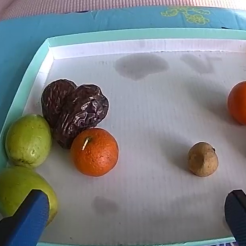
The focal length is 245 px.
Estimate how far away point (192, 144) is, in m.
0.200
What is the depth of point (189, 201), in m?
0.168
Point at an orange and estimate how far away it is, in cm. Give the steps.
Position in the image: (94, 151)
Opposite edges: (77, 169), (112, 135)
Size in the image = sqrt((112 - 77)^2 + (169 - 135)^2) = 49 px
Physical size ≈ 3.5 cm
Distance = focal length * physical size / size in the image = 245 * 3.5 / 49 = 17.5 cm
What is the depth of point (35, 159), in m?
0.171
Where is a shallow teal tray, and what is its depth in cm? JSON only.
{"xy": [176, 91], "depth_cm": 24.2}
